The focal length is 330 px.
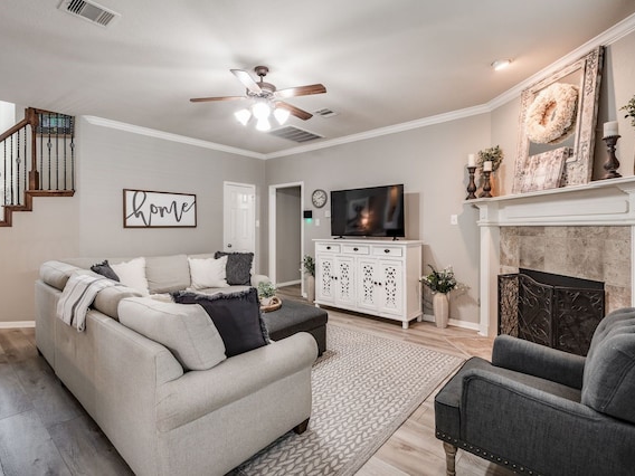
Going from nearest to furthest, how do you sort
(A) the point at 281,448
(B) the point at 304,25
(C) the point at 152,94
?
(A) the point at 281,448 < (B) the point at 304,25 < (C) the point at 152,94

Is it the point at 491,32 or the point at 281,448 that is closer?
the point at 281,448

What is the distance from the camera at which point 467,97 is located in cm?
364

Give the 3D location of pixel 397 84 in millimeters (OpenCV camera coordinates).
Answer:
(789, -1522, 3257)

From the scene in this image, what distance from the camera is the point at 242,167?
19.3 ft

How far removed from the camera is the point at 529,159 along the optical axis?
10.6ft

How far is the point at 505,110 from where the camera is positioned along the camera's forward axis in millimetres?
3617

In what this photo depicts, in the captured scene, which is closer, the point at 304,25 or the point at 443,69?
the point at 304,25

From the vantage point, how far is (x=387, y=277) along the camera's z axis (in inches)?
164

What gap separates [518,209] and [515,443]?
264 centimetres

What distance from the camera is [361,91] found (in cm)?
341

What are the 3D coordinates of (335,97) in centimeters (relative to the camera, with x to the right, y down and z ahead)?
(20, -153, 358)

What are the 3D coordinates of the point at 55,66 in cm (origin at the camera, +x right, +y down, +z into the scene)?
(-231, -151, 285)

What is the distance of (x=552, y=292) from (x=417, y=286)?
5.18 ft

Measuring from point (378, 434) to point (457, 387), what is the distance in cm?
64

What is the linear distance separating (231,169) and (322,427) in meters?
4.63

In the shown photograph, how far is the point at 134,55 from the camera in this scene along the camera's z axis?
105 inches

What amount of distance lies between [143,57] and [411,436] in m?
3.44

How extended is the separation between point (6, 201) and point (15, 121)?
5.02 ft

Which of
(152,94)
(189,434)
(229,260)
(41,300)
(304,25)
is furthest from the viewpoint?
(229,260)

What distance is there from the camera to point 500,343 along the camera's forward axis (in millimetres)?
1939

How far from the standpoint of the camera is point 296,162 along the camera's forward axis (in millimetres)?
5818
